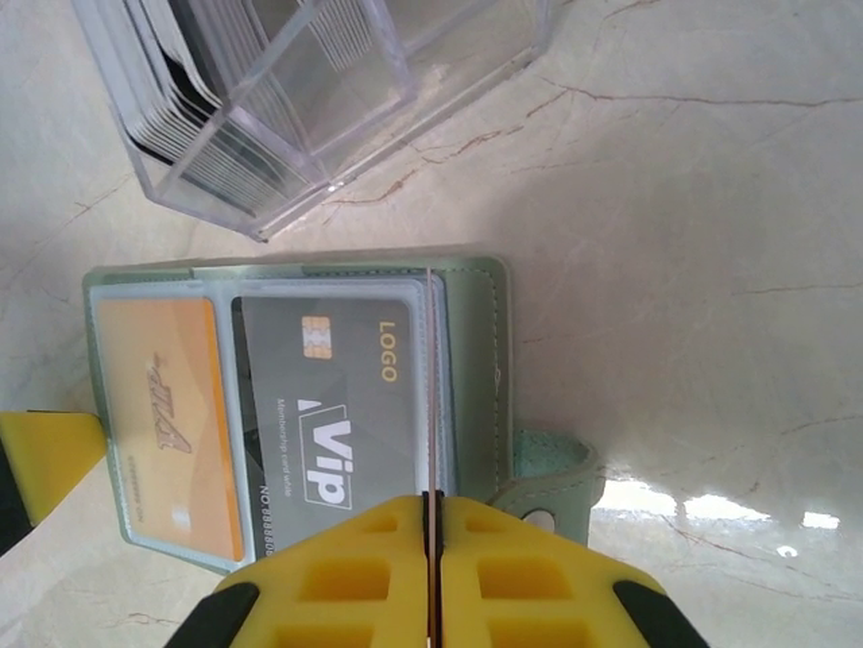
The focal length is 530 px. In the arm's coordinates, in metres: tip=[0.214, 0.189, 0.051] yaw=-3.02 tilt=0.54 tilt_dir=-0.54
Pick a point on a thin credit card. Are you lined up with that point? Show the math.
Thin credit card: pixel (325, 365)
Where the gripper would land: (502, 450)
Gap right in the picture ≈ -0.046 m
Gap up in the picture ≈ 0.019 m
Picture right, in the arm's axes = (cos(yaw), sin(yaw)) = (cos(-3.02), sin(-3.02)) = (-0.993, -0.121)
Picture up, in the arm's axes = (-sin(yaw), cos(yaw)) = (0.121, -0.993)
Move = gap right × picture right + gap up × picture up = -0.046 × (-0.993, -0.121) + 0.019 × (0.121, -0.993) = (0.048, -0.013) m
New position = tip + move = (0.214, 0.189) + (0.048, -0.013) = (0.262, 0.176) m
Length of the move = √(0.048² + (-0.013)²) = 0.050 m
Lined up (within 0.02 m)? 0.050 ≥ 0.02, so no
